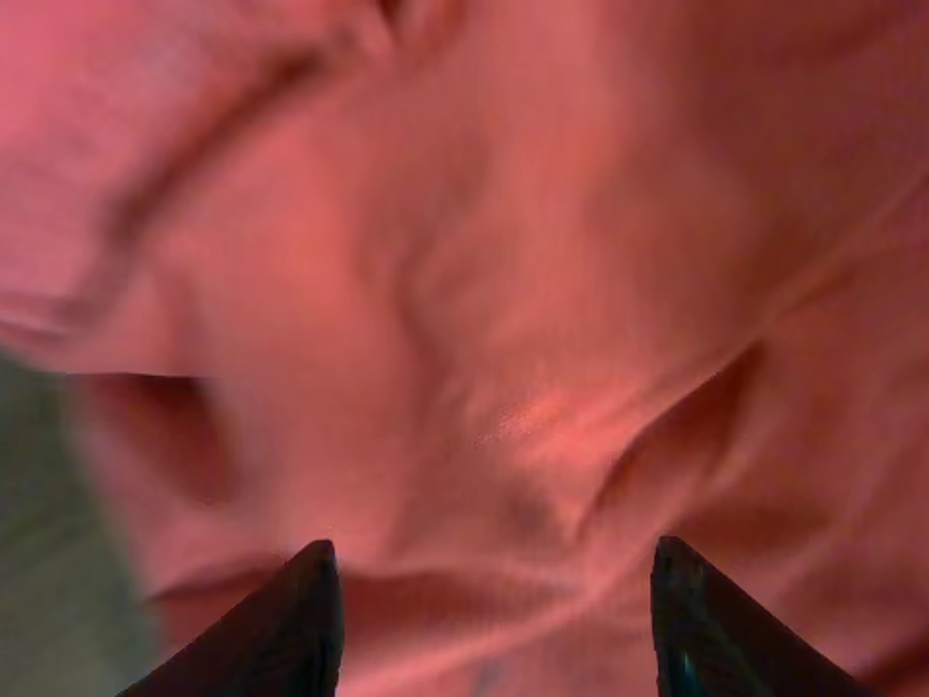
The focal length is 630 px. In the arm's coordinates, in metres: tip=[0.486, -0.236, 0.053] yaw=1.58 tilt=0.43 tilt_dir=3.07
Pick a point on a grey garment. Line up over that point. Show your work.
Grey garment: pixel (10, 620)
Going straight down, the gripper lands at: (488, 483)
Error right in the picture ≈ -0.114 m
Error up in the picture ≈ -0.033 m
Picture right, in the arm's axes = (cos(yaw), sin(yaw)) = (cos(1.58), sin(1.58)) = (-0.009, 1.000)
Picture up, in the arm's axes = (-sin(yaw), cos(yaw)) = (-1.000, -0.009)
Move = error right * picture right + error up * picture up = -0.114 * (-0.009, 1.000) + (-0.033) * (-1.000, -0.009) = (0.034, -0.114) m
Goal = tip + move = (0.486, -0.236) + (0.034, -0.114) = (0.520, -0.350) m
Length of the move = sqrt(0.034^2 + (-0.114)^2) = 0.119 m
Lined up to begin with (within 0.02 m)? 0.119 >= 0.02, so no
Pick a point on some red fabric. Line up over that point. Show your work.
Red fabric: pixel (626, 272)
Going straight down, the gripper lands at: (488, 483)
Error right in the picture ≈ 0.032 m
Error up in the picture ≈ 0.052 m
Picture right, in the arm's axes = (cos(yaw), sin(yaw)) = (cos(1.58), sin(1.58)) = (-0.009, 1.000)
Picture up, in the arm's axes = (-sin(yaw), cos(yaw)) = (-1.000, -0.009)
Move = error right * picture right + error up * picture up = 0.032 * (-0.009, 1.000) + 0.052 * (-1.000, -0.009) = (-0.052, 0.032) m
Goal = tip + move = (0.486, -0.236) + (-0.052, 0.032) = (0.434, -0.204) m
Length of the move = sqrt((-0.052)^2 + 0.032^2) = 0.061 m
Lined up to begin with (within 0.02 m)? 0.061 >= 0.02, so no
